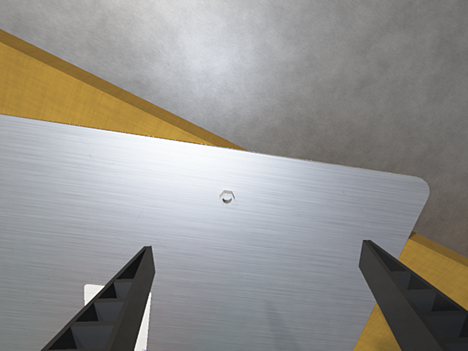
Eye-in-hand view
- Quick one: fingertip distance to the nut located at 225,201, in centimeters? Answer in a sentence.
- The nut located at 225,201 lies roughly 10.1cm from the fingertips.
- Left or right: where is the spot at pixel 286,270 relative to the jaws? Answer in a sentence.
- The spot at pixel 286,270 is positioned to the gripper's right.
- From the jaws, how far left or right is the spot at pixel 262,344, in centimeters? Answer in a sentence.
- Lining my fingers up with the spot at pixel 262,344 takes a sideways move of 1.9cm right.
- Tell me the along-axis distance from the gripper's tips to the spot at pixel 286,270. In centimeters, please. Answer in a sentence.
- Counting only the direction the gripper points, the spot at pixel 286,270 is ahead of the jaw tips by 10.2cm.
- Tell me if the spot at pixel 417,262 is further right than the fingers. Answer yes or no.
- yes
